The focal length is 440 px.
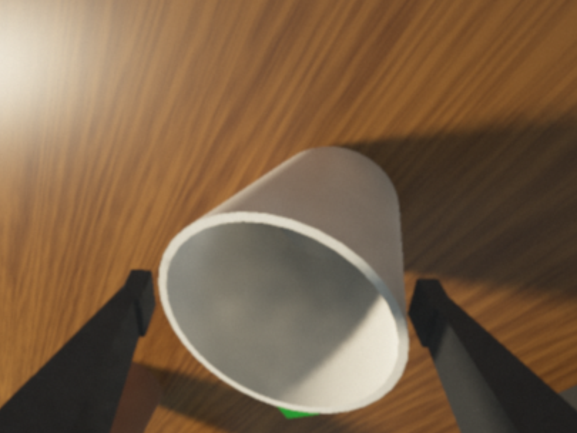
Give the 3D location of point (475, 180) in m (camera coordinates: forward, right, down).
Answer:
(0.192, 0.076, -0.014)

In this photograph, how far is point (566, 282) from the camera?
20.1 centimetres

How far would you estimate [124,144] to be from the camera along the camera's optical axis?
0.786 feet

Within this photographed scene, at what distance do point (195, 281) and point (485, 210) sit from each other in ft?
0.413

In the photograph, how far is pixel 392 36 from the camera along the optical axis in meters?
0.175

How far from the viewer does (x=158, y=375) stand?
13.82 inches

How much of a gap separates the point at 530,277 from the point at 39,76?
267 millimetres

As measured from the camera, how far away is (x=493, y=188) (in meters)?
0.191

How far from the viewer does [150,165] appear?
24.2 cm

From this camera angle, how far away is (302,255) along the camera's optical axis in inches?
9.04

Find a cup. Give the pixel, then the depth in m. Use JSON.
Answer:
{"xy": [297, 287], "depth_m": 0.215}

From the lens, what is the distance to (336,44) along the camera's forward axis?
0.182m

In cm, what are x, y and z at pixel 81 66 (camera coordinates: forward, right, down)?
(22.3, -10.7, -7.7)
